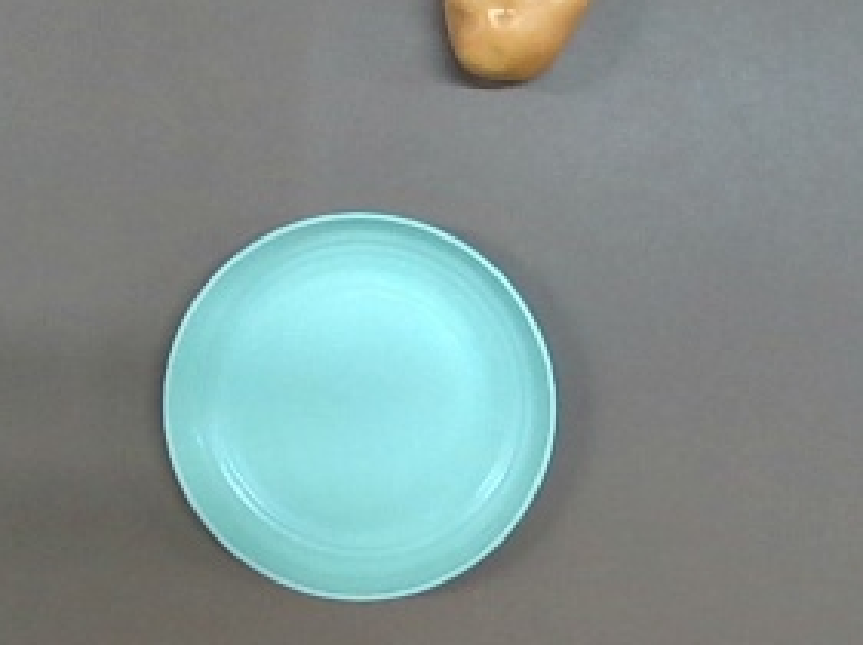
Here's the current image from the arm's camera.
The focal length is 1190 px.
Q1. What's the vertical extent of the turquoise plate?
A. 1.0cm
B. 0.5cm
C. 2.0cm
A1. C

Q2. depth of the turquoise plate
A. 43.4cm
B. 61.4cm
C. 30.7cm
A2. B

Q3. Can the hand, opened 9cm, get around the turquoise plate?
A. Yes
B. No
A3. B

